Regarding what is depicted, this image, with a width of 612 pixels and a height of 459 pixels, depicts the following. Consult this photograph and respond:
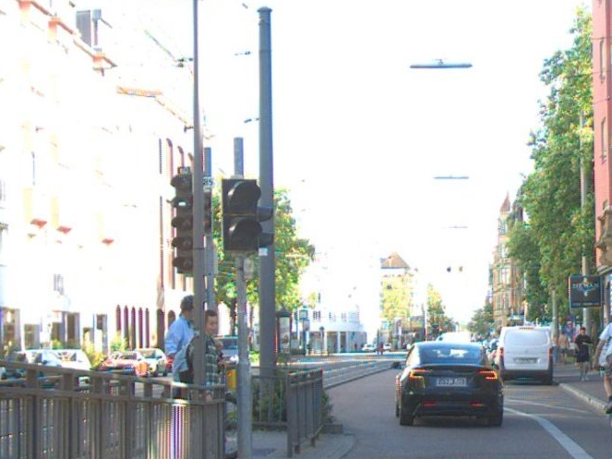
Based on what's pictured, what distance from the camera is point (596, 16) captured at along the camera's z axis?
59.2 meters

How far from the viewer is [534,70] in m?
71.2

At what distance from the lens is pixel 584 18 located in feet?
228

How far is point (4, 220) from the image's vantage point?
63964 mm

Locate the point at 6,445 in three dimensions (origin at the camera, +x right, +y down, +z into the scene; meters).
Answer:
(-1.46, 1.02, 7.57)

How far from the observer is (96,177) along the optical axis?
79.5 meters

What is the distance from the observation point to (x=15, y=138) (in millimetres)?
65948

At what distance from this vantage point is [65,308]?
73158mm

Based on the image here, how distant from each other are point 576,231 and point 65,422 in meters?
59.3

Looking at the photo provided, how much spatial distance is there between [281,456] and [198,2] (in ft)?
19.8

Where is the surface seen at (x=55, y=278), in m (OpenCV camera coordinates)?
(-11.41, 2.19, 71.16)

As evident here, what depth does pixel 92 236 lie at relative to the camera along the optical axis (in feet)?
257

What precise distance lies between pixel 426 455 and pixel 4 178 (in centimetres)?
4846

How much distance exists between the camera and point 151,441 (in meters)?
10.9

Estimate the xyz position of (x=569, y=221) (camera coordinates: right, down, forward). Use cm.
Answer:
(1241, -41, 7005)
